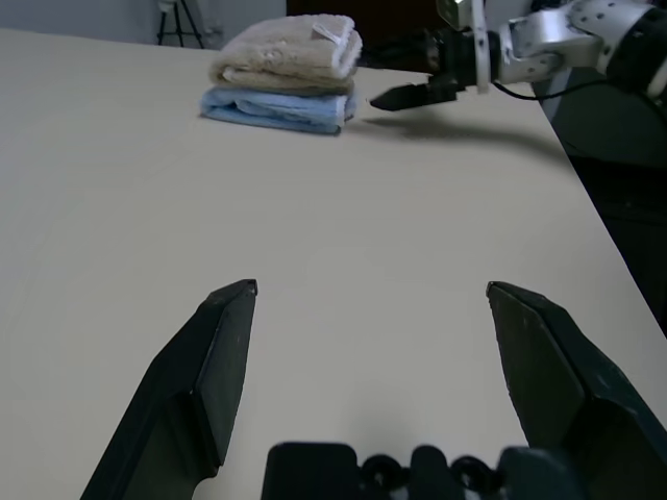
Prompt: What's the as-the-crow-flies distance from the surface at (533, 31) to the surface at (451, 42)? Give it in millimetres.
Response: 76

Prompt: Of the surface at (533, 31) and the surface at (522, 279), which has the smaller depth?
Response: surface at (522, 279)

Prompt: What's the camera's distance to the surface at (8, 447)? Give it in millimetres.
Response: 176

Prompt: Depth ordering question: the surface at (523, 310) in front of the surface at (451, 42) relative to the camera?
Response: Yes.

Prompt: From the camera, how far is the surface at (229, 109)? Give it in millimetres.
Response: 511

Prompt: i need the depth for the surface at (237, 51)
Give it in millimetres.
Response: 468

